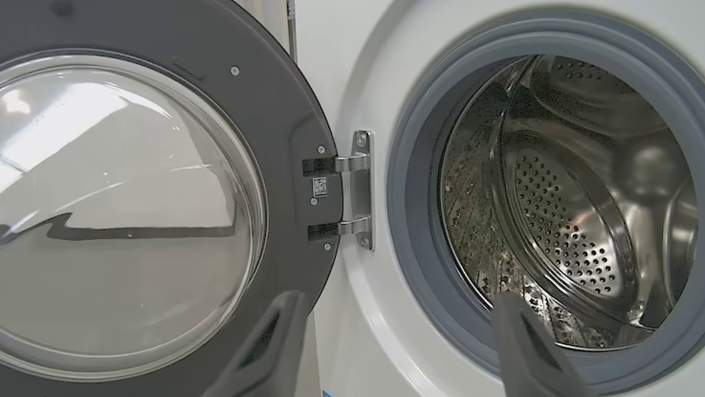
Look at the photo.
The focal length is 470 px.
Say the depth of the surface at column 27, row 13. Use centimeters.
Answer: roughly 40.3cm
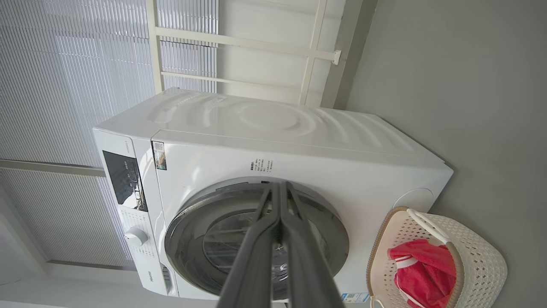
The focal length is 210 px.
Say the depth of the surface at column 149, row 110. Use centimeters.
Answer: roughly 53.8cm
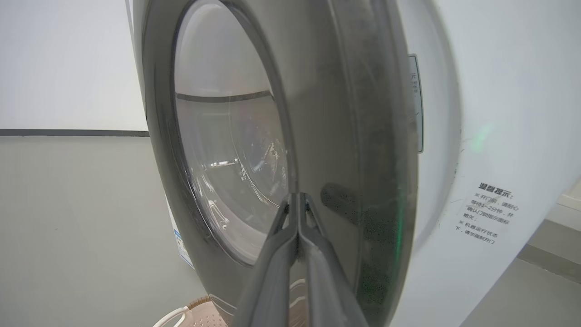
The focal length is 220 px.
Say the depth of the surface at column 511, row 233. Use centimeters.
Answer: roughly 17.2cm
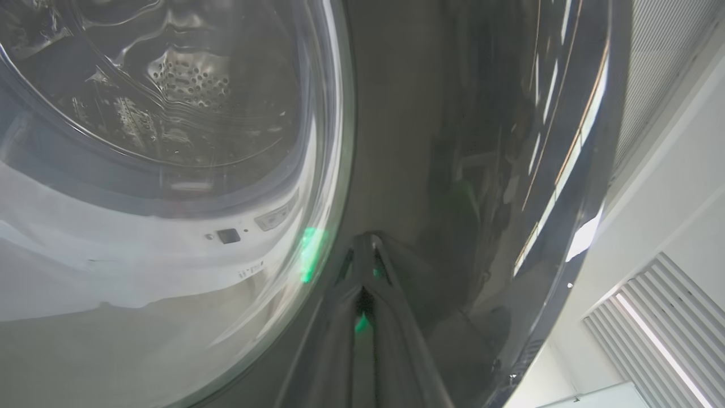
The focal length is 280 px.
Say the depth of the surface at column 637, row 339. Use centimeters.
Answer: roughly 165.6cm
